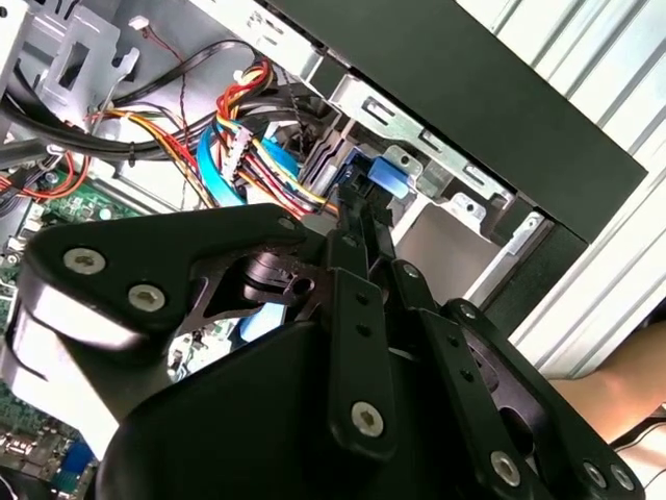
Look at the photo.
which one closer to camera, the spot at pixel (150, 366) or the spot at pixel (293, 58)?

spot at pixel (150, 366)

Give me the depth of the spot at pixel (240, 366). (in centimeters) No need to be exact. Just the number.

7

Give me the depth of the spot at pixel (532, 430). (in centimeters) No need to be exact. Just the number.

10

Determine whether the spot at pixel (359, 311) is positioned farther from the camera than the spot at pixel (594, 111). Answer yes or no.

No.

How far is the spot at pixel (481, 378) from me, looking through this camera? (in centimeters) No need to be exact. Just the number.

9

Estimate the real-world distance between the spot at pixel (359, 311) and the spot at pixel (293, 58). (in centimeters) No need to be exact. Just the number.

10

In the actual world, the spot at pixel (594, 111) is how far from the spot at pixel (150, 366)? (in centimeters) No need to be exact. Just the number.

38

